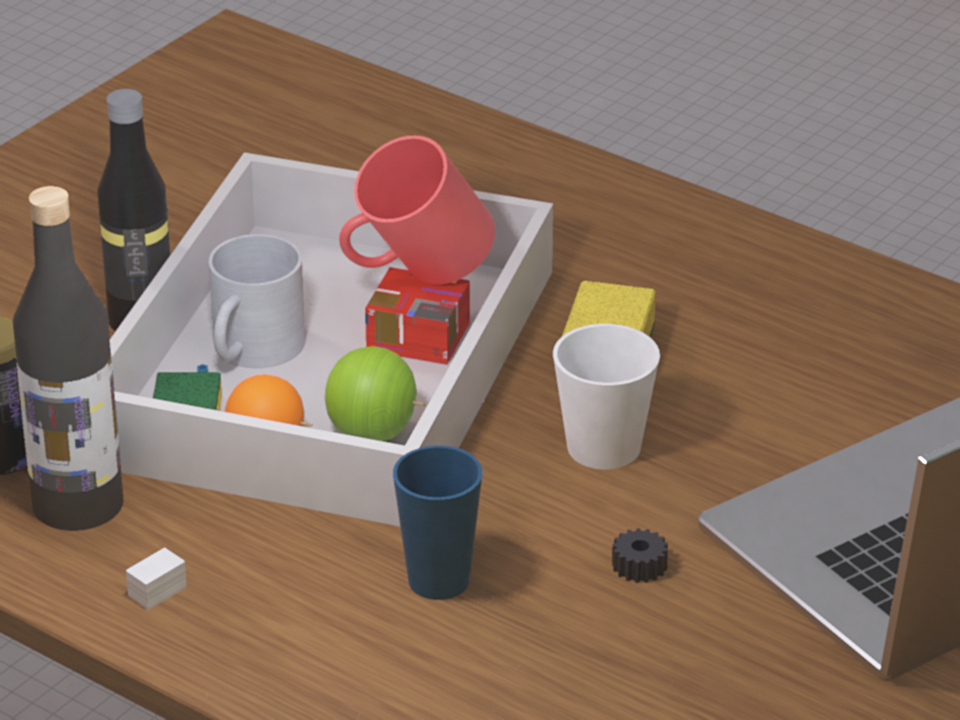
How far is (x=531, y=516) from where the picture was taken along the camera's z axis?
2601 mm

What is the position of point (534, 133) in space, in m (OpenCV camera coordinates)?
(0.054, -0.224, 3.101)

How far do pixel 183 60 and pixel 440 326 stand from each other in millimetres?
609

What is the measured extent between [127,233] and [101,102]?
43.4 cm

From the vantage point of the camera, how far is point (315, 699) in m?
2.415

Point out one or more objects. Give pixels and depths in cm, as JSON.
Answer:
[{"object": "cup", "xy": [438, 517], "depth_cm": 245.3}, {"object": "box", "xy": [417, 316], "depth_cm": 275.2}]

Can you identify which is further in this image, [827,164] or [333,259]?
[827,164]

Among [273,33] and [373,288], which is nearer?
[373,288]

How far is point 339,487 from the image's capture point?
2.587 m

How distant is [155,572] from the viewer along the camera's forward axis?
2.500 m

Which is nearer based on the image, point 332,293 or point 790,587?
point 790,587

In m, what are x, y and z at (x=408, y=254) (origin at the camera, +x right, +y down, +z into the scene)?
(-0.063, -0.092, 2.751)

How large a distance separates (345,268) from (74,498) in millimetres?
439

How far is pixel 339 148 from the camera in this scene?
307.9cm

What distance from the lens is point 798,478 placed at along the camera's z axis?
262.2 cm

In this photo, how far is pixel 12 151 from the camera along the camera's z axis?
3.075 metres

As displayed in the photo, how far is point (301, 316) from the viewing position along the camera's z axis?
277.3cm

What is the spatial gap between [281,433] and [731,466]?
0.386m
